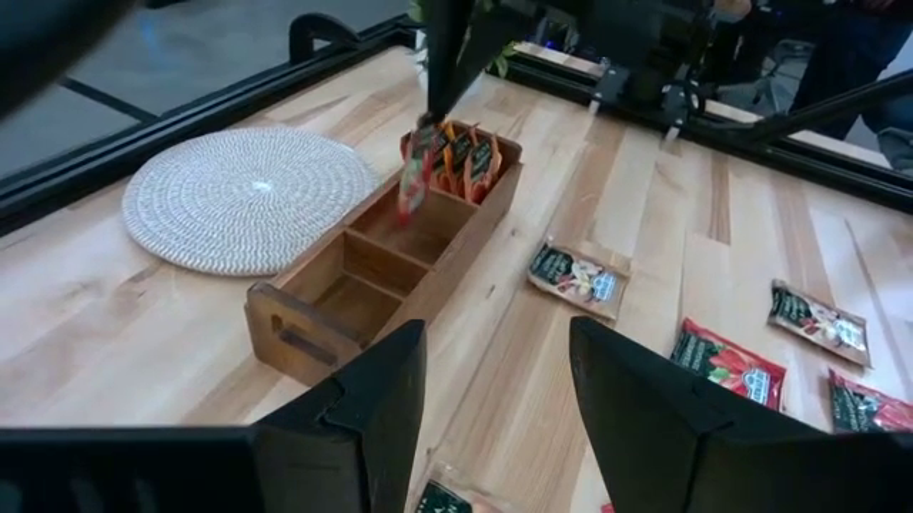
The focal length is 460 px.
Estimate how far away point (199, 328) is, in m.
0.285
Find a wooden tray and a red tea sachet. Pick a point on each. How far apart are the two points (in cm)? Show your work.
Wooden tray: pixel (375, 277), depth: about 31.8 cm
Red tea sachet: pixel (708, 355), depth: about 33.3 cm
Offset across the image: about 24.4 cm
Depth offset = 33.3 - 31.8 = 1.5 cm
Distance = sqrt(offset across the image^2 + depth offset^2) = sqrt(24.4^2 + 1.5^2) = 24.4 cm
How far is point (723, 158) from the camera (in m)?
0.607
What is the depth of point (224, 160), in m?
0.405
